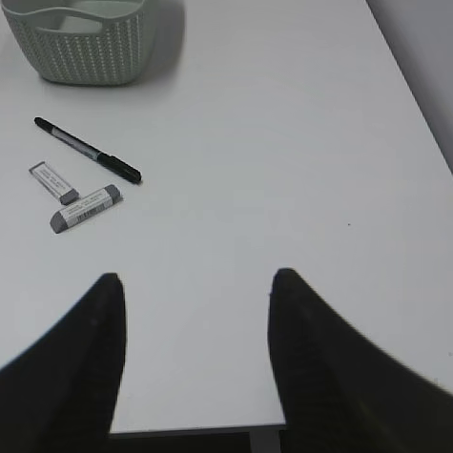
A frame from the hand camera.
50 centimeters forward along the gripper axis — would that still leave it short of the pen? True or false? false
Along the approach vector, what's the offset from the TCP to the basket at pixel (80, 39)? 39.6 centimeters
Robot, how far up or down in your own frame do you need to shift to line up with the basket? up by 3.2 centimeters
hmm, the basket... left of my hand or right? left
In the photo, does the pen appear to the left of the hand? True or false? true
